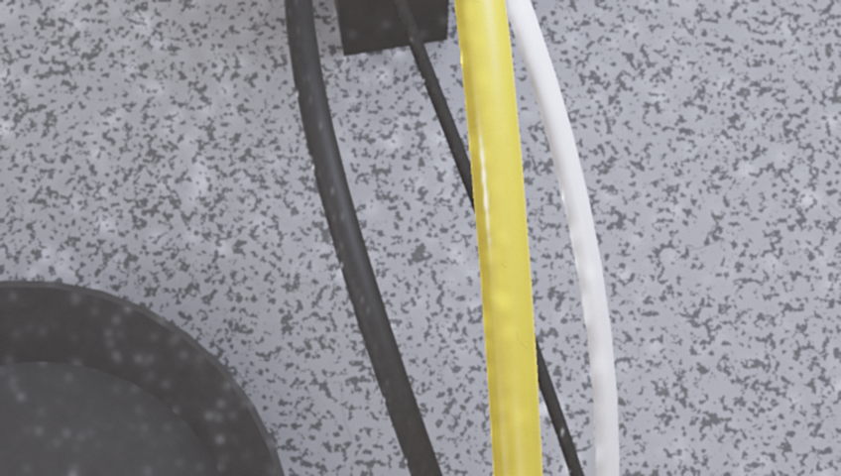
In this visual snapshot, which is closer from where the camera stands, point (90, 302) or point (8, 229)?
point (90, 302)

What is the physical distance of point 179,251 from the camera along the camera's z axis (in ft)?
2.502

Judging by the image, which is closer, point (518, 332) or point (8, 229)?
point (518, 332)

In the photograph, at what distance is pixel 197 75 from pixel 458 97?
12.5 cm

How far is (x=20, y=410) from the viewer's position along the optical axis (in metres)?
0.737

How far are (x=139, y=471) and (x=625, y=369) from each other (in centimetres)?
22.2

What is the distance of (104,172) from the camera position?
774mm

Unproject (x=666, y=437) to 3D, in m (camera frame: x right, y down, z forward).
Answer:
(0.110, 0.089, 0.738)

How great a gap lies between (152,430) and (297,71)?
0.282 metres

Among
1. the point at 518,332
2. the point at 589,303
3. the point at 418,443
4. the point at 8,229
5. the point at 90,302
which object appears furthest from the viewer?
the point at 8,229

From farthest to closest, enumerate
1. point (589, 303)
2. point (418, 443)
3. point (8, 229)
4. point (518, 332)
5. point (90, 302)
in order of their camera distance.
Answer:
point (8, 229) > point (90, 302) > point (589, 303) > point (418, 443) > point (518, 332)

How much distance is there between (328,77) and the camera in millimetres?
787

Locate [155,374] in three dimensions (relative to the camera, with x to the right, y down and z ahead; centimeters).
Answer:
(-11.7, 6.0, 72.9)

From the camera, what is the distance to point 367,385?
2.443 feet

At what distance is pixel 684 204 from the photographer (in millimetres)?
769

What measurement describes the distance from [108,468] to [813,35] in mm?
387

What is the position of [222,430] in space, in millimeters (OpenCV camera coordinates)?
(-86, 84, 717)

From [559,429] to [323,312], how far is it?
0.837 feet

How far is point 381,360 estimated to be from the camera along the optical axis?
1.568 feet

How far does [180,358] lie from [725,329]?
0.245 m

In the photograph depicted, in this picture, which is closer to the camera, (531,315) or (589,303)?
(531,315)

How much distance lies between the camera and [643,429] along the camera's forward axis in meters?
0.739

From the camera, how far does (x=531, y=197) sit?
0.770 m
